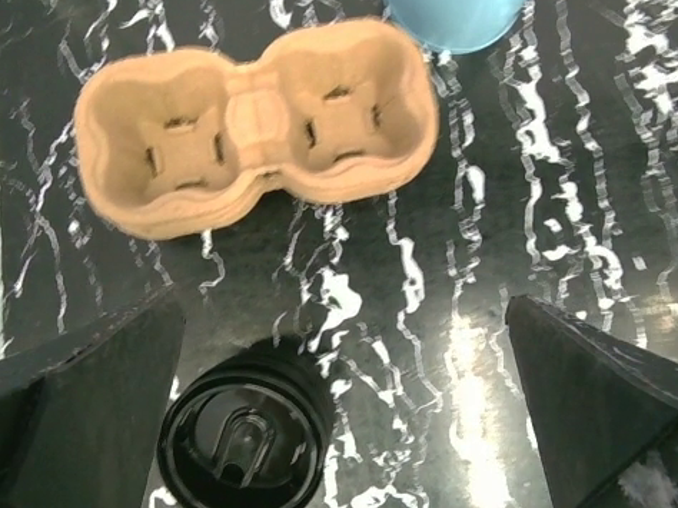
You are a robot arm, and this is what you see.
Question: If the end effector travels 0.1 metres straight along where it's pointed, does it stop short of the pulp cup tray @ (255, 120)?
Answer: yep

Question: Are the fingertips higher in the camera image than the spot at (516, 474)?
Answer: Yep.

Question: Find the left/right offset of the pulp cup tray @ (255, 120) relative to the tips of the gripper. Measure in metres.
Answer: Approximately 0.060 metres left.

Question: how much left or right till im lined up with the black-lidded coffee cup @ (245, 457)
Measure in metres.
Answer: 0.061 metres left, approximately.

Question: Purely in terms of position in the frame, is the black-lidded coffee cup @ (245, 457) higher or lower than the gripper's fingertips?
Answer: The black-lidded coffee cup @ (245, 457) is lower in the frame.

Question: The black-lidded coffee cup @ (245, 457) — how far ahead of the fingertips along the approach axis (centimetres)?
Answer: 2.3 centimetres or so.

